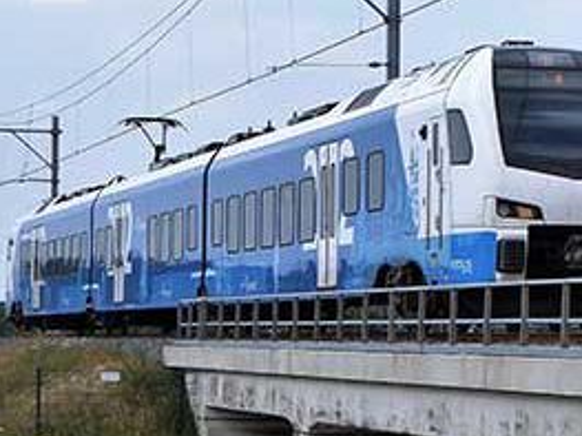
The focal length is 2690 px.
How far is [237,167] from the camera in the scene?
129 feet

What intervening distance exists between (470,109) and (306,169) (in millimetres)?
6684

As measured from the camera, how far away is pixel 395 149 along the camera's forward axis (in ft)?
102

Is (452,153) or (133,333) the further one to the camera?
(133,333)

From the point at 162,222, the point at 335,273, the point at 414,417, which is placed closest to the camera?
the point at 414,417

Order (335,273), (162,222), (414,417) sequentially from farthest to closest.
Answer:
1. (162,222)
2. (335,273)
3. (414,417)

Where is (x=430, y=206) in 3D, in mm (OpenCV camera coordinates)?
(1532, -123, 29536)

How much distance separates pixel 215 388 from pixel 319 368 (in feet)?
24.4

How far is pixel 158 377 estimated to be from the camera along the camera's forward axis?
40876 millimetres

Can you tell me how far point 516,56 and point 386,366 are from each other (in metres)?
4.15

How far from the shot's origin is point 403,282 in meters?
30.9

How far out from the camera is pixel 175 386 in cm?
4048

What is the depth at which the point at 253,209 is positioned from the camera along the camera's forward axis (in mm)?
38371

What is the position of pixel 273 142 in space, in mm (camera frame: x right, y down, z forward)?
(-244, -1047, 37530)

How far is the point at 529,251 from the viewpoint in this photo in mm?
28304

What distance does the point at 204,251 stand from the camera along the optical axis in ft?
137

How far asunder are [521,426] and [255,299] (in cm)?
1141

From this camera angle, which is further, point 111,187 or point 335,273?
point 111,187

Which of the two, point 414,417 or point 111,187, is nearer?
point 414,417

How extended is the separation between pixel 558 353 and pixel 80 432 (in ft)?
57.7

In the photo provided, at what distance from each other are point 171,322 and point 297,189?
12.3 m

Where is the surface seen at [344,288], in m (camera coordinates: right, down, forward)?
(0.66, 0.88, 33.51)

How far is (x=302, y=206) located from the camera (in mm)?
35542
